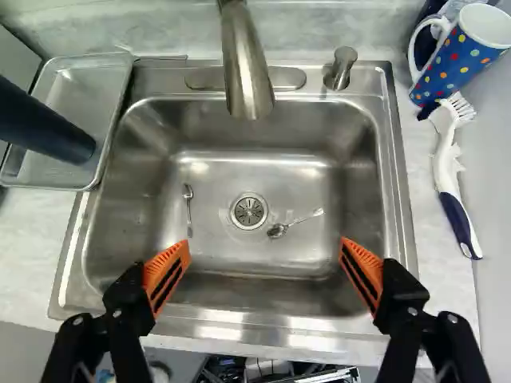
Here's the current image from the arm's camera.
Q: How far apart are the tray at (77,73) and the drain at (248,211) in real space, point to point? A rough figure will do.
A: Approximately 54 cm.
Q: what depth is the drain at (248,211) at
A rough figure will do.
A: It's about 58 cm away.
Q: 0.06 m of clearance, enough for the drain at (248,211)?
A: no
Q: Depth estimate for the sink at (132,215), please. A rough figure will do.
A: Looks like 44 cm.
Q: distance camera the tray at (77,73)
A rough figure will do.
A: Around 44 cm.
